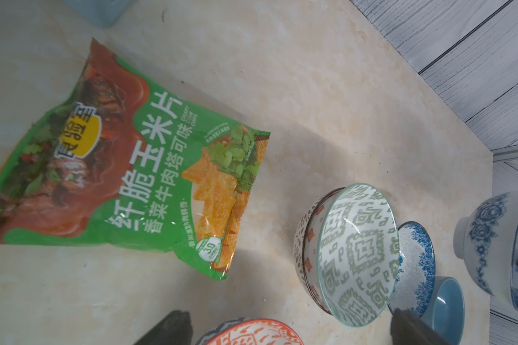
Along the gripper's pointing direction, would the grey-green geometric bowl near (x=355, y=253) lie beyond a 5.1 centimetres advance? Write 1 for yes and 0 for no. Answer: 1
How far left or right of the fingertips is the green snack bag near (x=129, y=178), in cm? Use a full sentence. Answer: Lining my fingers up with the green snack bag near (x=129, y=178) takes a sideways move of 9.6 centimetres to the left.
What about the white lattice bowl near (x=301, y=244), within 20 centimetres of the jaw tips? Write 1 for yes and 0 for no. Answer: 1
Does the TCP fall short of the green snack bag near (x=129, y=178) after 8 centimetres along its heading? Write 1 for yes and 0 for no. Answer: 0
Measure the sideways offset of the grey-green geometric bowl near (x=355, y=253) from the jaws. Report lengths in cm. Use a full sentence. Answer: Taken left-right from the claw, the grey-green geometric bowl near (x=355, y=253) is located 8.2 centimetres to the right.
